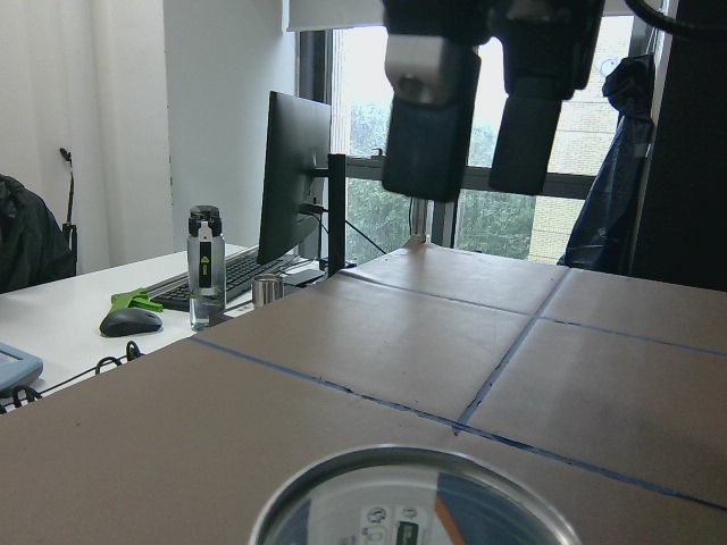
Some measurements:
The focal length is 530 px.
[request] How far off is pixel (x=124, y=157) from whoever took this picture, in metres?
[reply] The depth is 2.294 m.
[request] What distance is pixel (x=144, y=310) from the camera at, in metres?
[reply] Roughly 1.043 m from the viewpoint.
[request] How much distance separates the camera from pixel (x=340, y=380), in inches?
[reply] About 25.1 in.
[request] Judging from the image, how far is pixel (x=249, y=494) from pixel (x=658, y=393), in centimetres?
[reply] About 50.1 cm apart.
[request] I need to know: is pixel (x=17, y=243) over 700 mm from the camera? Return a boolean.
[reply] True
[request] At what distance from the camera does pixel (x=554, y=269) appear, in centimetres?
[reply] It's about 121.5 cm away.
